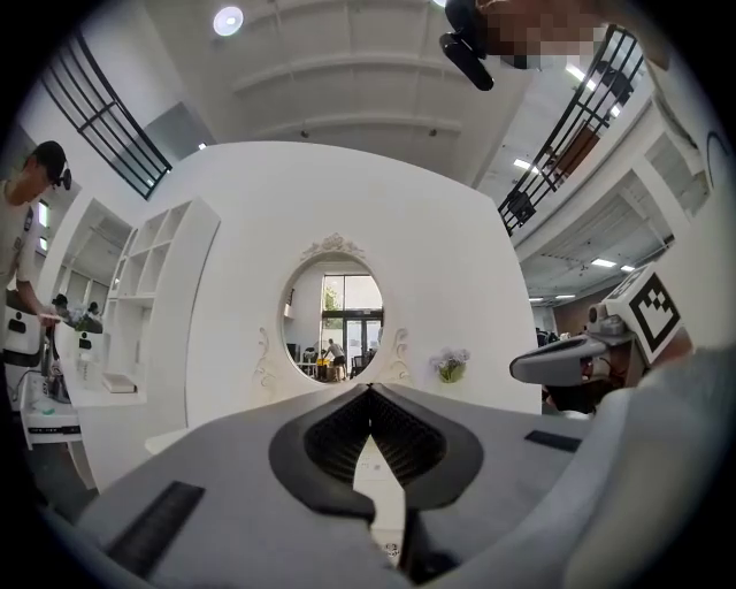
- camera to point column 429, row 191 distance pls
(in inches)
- About 38.9 inches.
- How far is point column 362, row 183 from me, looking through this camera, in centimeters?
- About 100.1 centimeters.
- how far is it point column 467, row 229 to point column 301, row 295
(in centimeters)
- About 96.7 centimeters.
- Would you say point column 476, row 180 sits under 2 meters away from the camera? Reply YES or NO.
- NO.
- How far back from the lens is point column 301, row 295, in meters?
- About 0.779 meters.
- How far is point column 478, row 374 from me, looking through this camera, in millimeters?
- About 638 millimeters.
